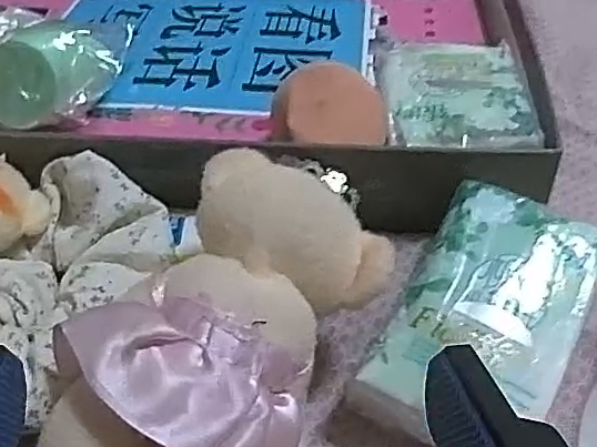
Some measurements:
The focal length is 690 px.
**Question:** Suppose this picture is shown in an ordinary, unmirrored preview. Does the bare orange egg-shaped sponge appear on the right or left side of the pale tissue pack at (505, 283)?
[A] right [B] left
**Answer:** [B]

**Question:** If a line-scan sensor read this frame column by column starting from the right edge, which would it capture first, the bare orange egg-shaped sponge or the pale tissue pack?
[A] the pale tissue pack [B] the bare orange egg-shaped sponge
**Answer:** [A]

